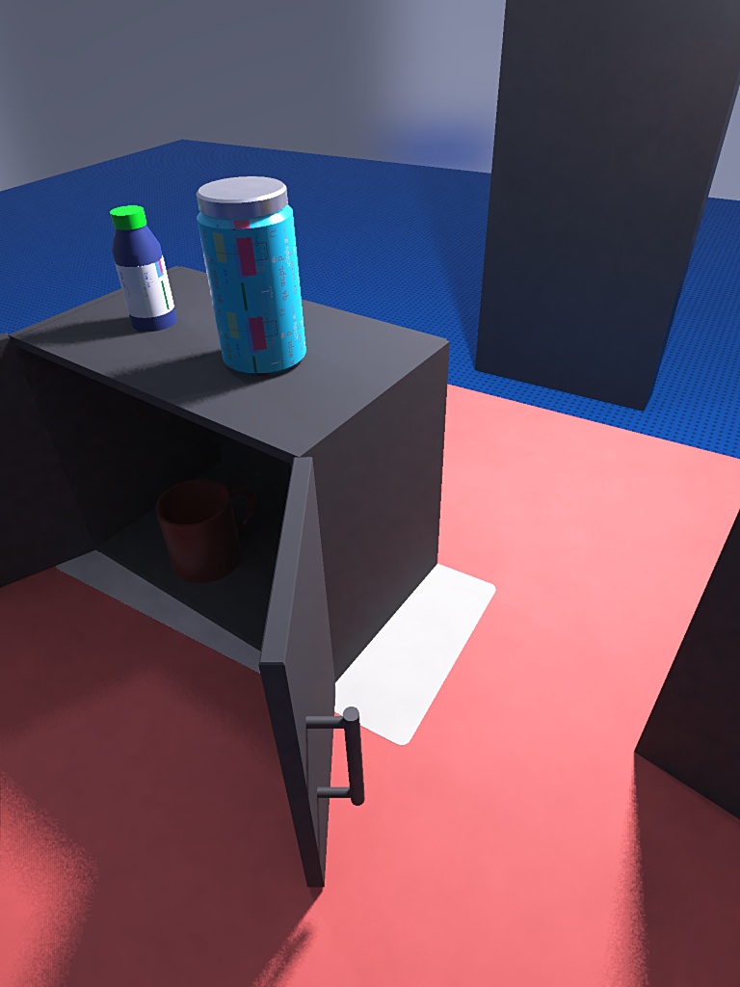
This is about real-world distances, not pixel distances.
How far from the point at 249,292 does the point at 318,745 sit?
1.191 ft

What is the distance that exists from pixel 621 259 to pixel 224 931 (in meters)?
2.06

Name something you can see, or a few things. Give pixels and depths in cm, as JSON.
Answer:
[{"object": "jar", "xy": [252, 273], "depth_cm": 52.1}]

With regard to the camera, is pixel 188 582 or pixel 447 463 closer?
pixel 188 582

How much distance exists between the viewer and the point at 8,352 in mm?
669

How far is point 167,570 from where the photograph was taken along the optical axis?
80.9 cm

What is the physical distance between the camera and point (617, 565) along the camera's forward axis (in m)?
0.81

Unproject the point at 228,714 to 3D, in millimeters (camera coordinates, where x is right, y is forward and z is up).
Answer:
(-143, 663, -224)

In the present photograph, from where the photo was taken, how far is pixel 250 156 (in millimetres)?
5438

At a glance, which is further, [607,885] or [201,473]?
[201,473]

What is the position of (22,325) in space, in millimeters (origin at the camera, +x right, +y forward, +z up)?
(-1575, 2963, 763)

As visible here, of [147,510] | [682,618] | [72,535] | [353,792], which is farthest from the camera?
[147,510]

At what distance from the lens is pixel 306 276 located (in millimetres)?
3336

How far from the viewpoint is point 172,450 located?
89.5 cm

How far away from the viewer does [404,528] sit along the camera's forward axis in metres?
0.69

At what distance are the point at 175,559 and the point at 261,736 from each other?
0.24m

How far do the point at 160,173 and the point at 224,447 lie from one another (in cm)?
499.0

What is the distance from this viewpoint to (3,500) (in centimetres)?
74.8
